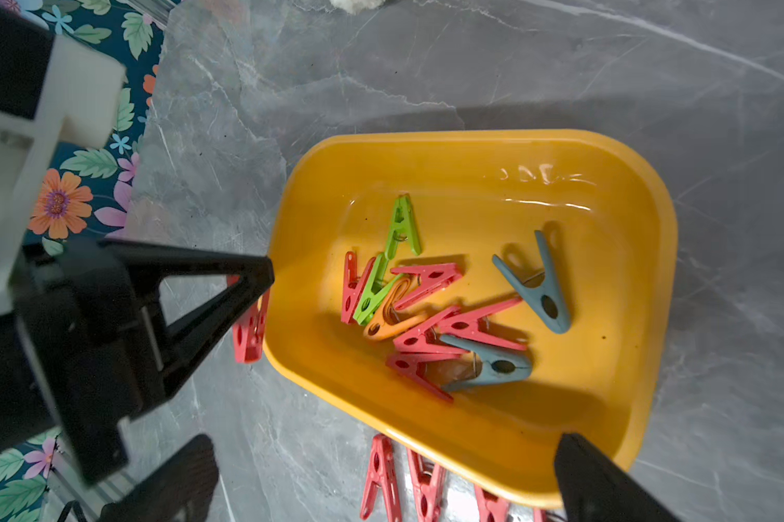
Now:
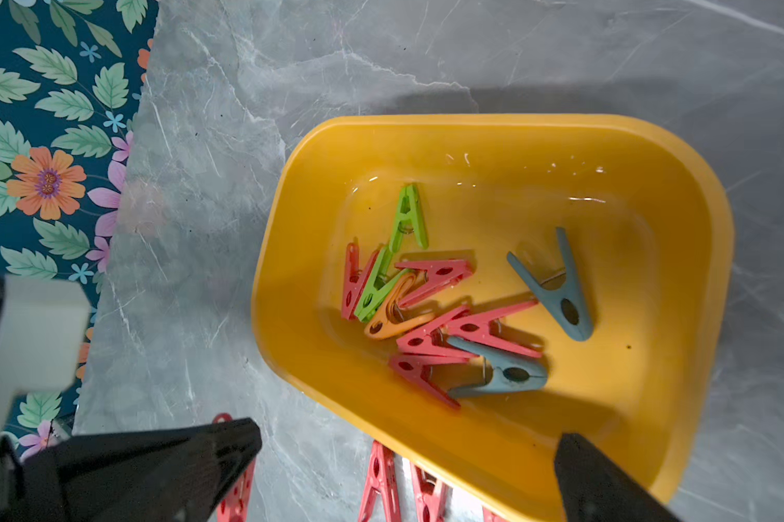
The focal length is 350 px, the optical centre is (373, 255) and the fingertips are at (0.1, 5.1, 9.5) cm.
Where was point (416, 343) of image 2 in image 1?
[411, 342]
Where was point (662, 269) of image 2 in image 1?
[627, 266]
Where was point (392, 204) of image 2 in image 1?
[387, 215]
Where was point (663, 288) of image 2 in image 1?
[629, 283]
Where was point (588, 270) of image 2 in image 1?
[568, 268]
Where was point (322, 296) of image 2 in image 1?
[323, 302]
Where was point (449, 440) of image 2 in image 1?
[444, 430]
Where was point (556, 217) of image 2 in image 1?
[536, 221]
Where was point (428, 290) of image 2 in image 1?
[422, 293]
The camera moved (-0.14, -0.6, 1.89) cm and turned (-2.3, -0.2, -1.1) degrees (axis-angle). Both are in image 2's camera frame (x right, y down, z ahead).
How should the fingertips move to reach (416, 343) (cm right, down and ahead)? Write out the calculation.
Match in image 1: (411, 342)
Lens distortion: small
With the camera's turn undone = (411, 342) rotated by (2.3, 0.2, 1.1) degrees = (410, 328)
Shift in y = 328 - 343 = -15 px
Pixels from centre = 328 - 255 = 73 px
Depth = (focal length * move down - pixels from centre * move ahead) / shift = (350 * (-0.6) - 73 * 1.89) / (-15) = (-210 - 137.97) / (-15) = -347.97 / (-15) = 23.2 cm
Right of the camera ~ 2.9 cm
Down from the camera ~ 5.4 cm
Offset = (right, down, depth) - fingertips = (2.9, 5.4, 23.2) - (0.1, 5.1, 9.5) = (2.8, 0.3, 13.7) cm
Is that point where the fingertips would close? no
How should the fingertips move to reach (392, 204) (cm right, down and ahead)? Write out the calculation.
Match in image 1: (387, 215)
Lens distortion: small
With the camera's turn undone = (387, 215) rotated by (2.3, 0.2, 1.1) degrees = (389, 201)
Shift in x = 389 - 392 = -3 px, too small to triangulate
Depth ~ 26.8 cm
Right of the camera ~ 1.5 cm
Down from the camera ~ -3.7 cm
Offset = (right, down, depth) - fingertips = (1.5, -3.7, 26.8) - (0.1, 5.1, 9.5) = (1.4, -8.8, 17.3) cm
Is that point where the fingertips would close? no
